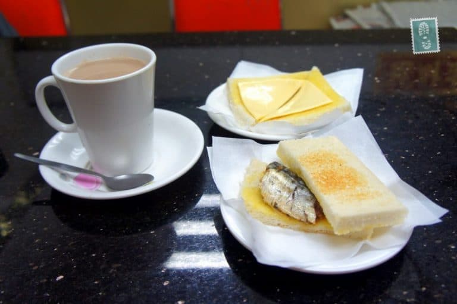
(1) Confirm or deny: the white mug located at x=106, y=107 is wider than 6 cm. True or false?
Solution: true
(2) how long is the sardine sandwich located at x=319, y=191
(in cm) Leave out the unit.
Solution: 14.5
(3) For my depth test, please say which of the slice of cheese located at x=301, y=101 and the sardine sandwich located at x=319, y=191 is the farther object.
Solution: slice of cheese
